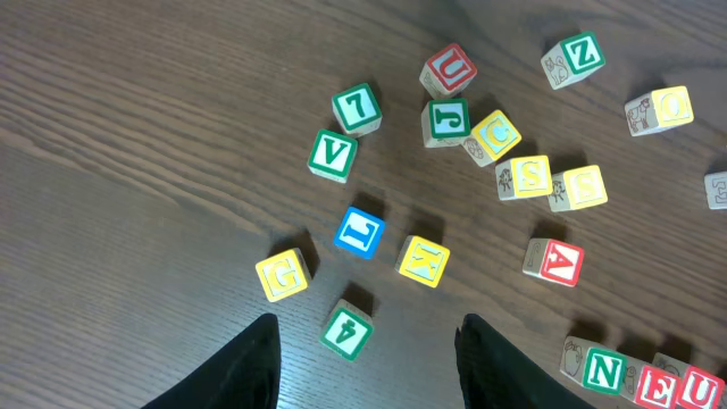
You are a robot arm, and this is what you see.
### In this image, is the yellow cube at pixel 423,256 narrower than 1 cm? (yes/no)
No

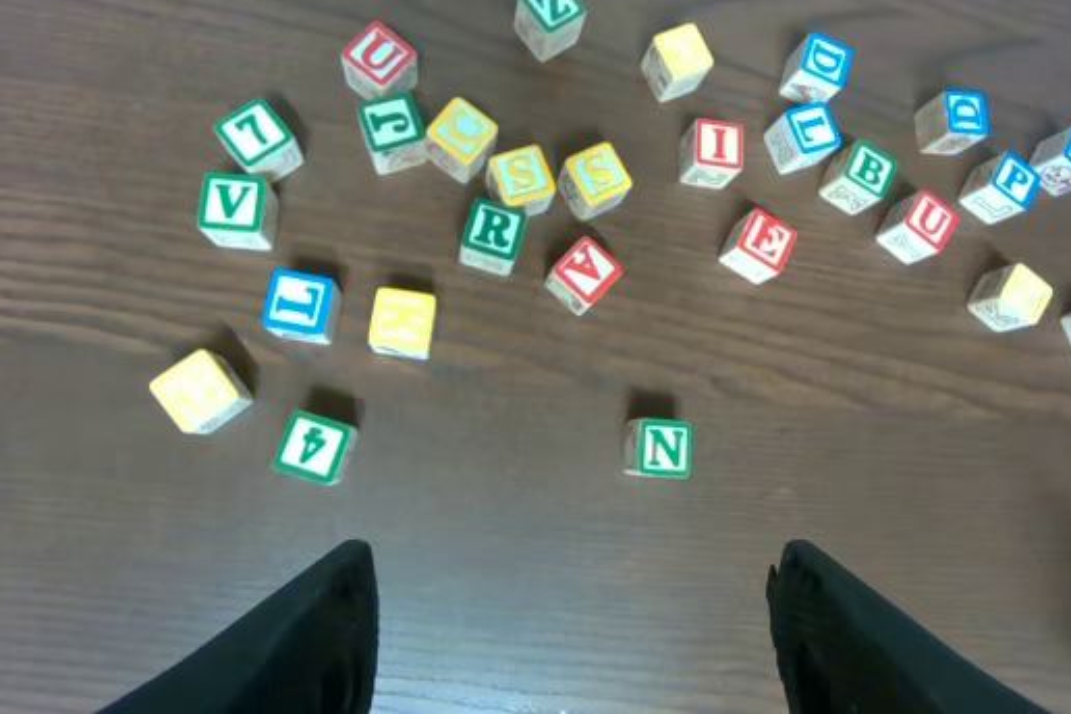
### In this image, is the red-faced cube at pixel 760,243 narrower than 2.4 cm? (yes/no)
No

